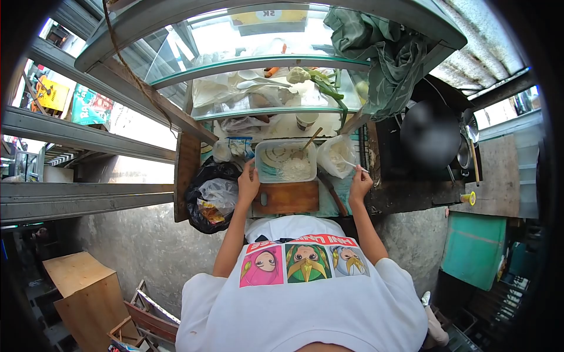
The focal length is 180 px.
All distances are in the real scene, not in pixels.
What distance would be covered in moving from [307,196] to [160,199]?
491 mm

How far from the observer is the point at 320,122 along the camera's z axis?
0.610m

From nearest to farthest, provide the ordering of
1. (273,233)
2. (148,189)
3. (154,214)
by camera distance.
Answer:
(273,233) < (148,189) < (154,214)

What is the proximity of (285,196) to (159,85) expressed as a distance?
20.25 inches

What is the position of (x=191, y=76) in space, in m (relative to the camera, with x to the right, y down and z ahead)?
(-0.148, -0.187, 0.256)

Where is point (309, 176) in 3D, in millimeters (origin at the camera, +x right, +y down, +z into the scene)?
(123, -18, 628)

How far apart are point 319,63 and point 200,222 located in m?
0.514

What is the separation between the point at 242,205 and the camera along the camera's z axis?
1.595 ft

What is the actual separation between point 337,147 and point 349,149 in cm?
4.9

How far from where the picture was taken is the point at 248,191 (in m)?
0.506

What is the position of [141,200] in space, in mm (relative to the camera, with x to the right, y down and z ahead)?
(-347, 51, 376)

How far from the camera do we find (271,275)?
235mm

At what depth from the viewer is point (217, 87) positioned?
1.527 ft

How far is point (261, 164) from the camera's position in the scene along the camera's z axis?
653mm

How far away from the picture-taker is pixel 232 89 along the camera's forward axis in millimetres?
445

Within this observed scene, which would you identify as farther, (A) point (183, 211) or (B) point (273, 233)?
(A) point (183, 211)

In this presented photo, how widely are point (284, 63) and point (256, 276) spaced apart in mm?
324

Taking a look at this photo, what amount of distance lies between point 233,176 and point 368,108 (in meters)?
0.455

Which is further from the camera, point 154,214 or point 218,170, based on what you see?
point 154,214

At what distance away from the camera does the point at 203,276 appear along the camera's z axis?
324 mm

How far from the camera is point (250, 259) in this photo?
0.268 metres

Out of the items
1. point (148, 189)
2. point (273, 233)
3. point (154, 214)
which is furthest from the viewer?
point (154, 214)
